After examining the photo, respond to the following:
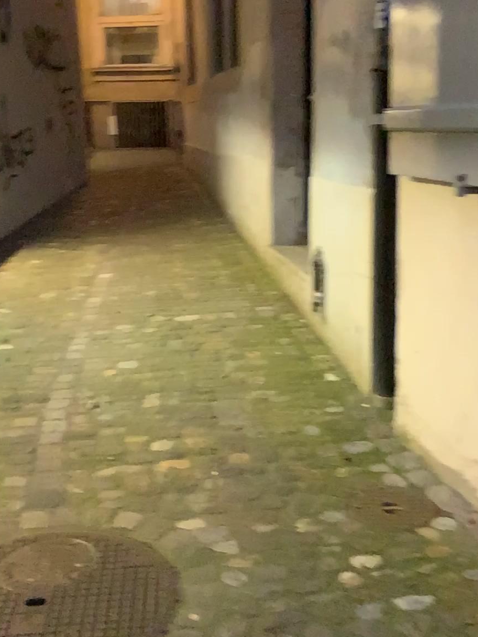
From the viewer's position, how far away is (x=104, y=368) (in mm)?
3710

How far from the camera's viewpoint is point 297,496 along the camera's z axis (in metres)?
2.67

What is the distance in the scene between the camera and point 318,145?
3.61 metres

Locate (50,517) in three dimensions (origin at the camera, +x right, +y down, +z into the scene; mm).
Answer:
(-554, 582, 2590)

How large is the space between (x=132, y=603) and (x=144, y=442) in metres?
0.93

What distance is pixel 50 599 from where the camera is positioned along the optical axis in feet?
7.19

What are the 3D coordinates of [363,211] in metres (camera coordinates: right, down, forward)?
(0.51, -0.44, 3.60)

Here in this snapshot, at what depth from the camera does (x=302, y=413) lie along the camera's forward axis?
3228 millimetres

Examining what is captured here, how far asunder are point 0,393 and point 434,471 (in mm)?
1712

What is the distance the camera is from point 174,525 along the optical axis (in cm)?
253

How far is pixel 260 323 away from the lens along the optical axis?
420 centimetres

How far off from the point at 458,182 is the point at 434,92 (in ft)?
0.95

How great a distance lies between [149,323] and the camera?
4.26 meters

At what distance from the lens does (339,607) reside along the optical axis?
2.12 m

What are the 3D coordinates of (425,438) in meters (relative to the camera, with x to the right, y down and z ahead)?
(0.61, 0.39, 2.86)

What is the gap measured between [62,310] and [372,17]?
2100 mm
